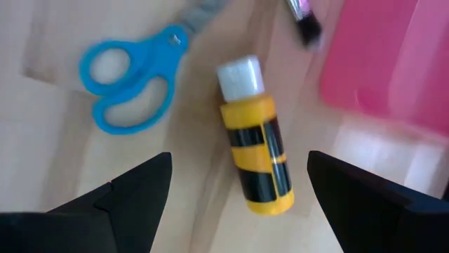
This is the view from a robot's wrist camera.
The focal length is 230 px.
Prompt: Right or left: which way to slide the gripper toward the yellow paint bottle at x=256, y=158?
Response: right

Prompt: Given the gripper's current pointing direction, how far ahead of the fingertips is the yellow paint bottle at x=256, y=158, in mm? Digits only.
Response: 32

